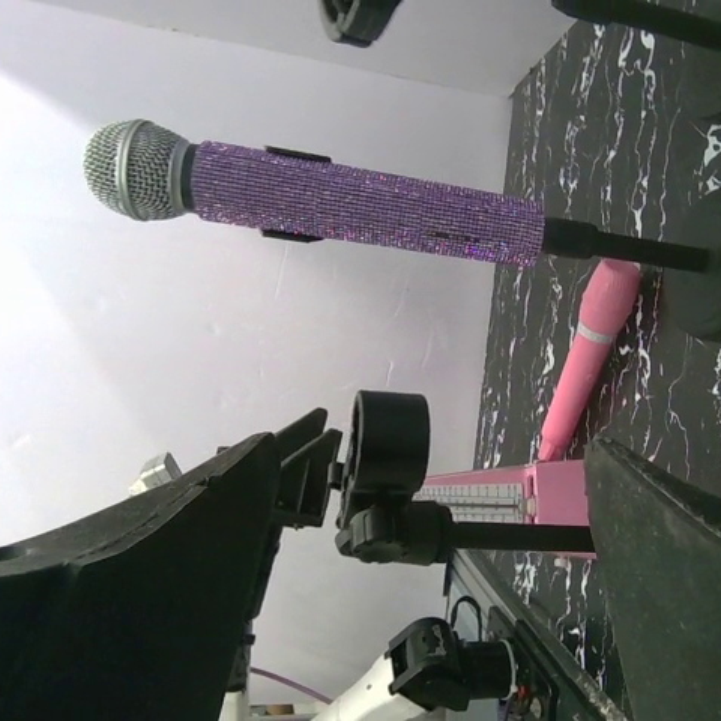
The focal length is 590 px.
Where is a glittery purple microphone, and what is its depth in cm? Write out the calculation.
Location: (144, 171)
Edge pixels: (84, 158), (541, 251)
Size in pixels = √((541 - 84)² + (251 - 158)²) = 466 px
Real size ≈ 23.4 cm
Distance from the camera = focal length × real size / size in pixels = 590 × 23.4 / 466 = 29.6 cm
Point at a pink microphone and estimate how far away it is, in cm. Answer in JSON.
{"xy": [609, 296], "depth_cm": 51.0}
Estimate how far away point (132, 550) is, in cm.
7.7
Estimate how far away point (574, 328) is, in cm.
64.1
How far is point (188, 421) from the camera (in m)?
0.883
